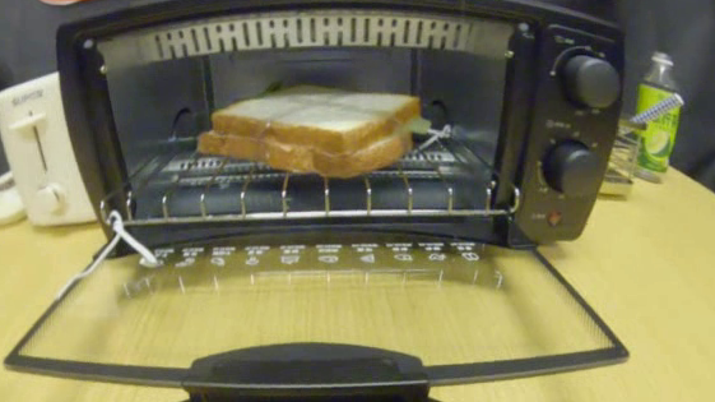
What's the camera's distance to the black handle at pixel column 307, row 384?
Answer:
5in
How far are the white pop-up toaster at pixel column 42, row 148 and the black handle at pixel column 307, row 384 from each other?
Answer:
12in
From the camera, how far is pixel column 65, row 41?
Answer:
7in
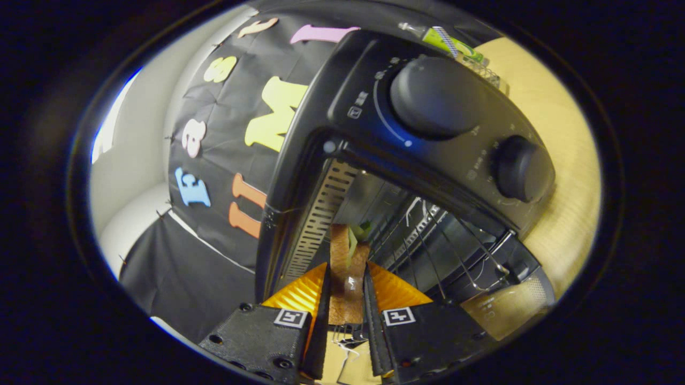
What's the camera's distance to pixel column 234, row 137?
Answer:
25in
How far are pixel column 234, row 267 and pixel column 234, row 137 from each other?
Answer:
33in
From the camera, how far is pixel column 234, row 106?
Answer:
23in
